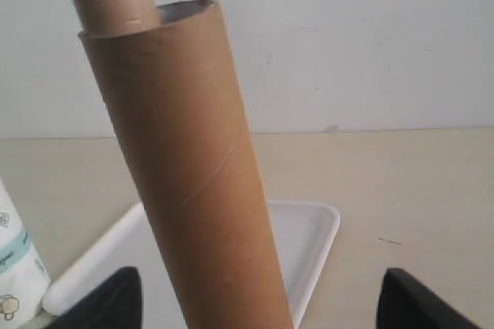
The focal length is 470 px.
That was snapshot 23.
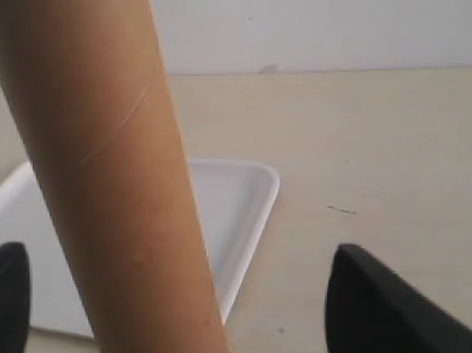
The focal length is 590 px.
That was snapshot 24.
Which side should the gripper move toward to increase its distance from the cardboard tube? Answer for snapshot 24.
right
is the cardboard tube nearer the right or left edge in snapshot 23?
left
